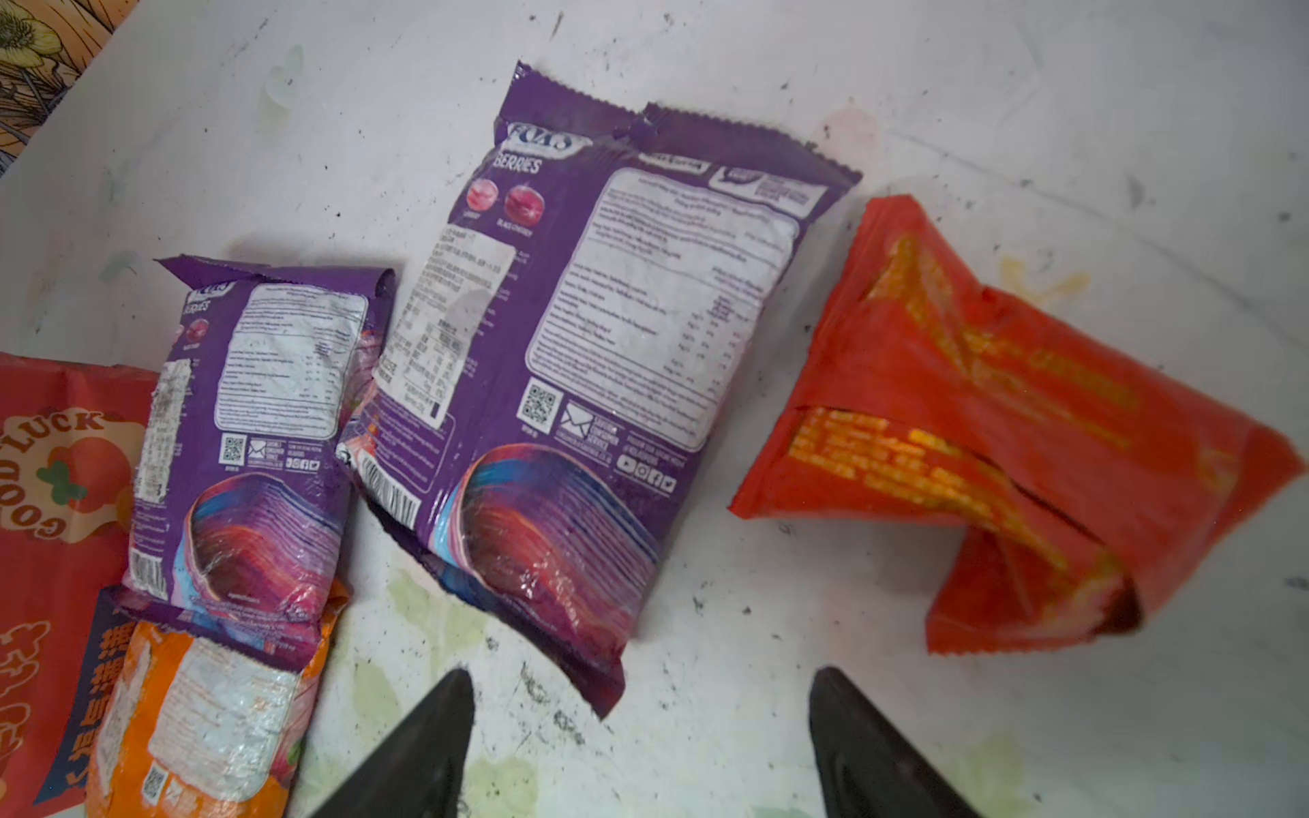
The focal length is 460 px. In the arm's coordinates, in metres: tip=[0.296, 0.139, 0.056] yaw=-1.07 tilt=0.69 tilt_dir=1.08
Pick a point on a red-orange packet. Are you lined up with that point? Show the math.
Red-orange packet: at (992, 438)
Spot straight below the gripper: (703, 625)
Error right in the picture ≈ 0.066 m
Error up in the picture ≈ 0.047 m
Picture right, in the arm's axes = (cos(yaw), sin(yaw)) = (cos(-1.07), sin(-1.07)) = (0.480, -0.877)
Picture up, in the arm's axes = (-sin(yaw), cos(yaw)) = (0.877, 0.480)
Move = error right × picture right + error up × picture up = 0.066 × (0.480, -0.877) + 0.047 × (0.877, 0.480) = (0.073, -0.035) m
Goal = tip + move = (0.296, 0.139) + (0.073, -0.035) = (0.369, 0.104) m
Distance to move = √(0.073² + (-0.035)²) = 0.081 m
Lined up (within 0.02 m)? 0.081 ≥ 0.02, so no
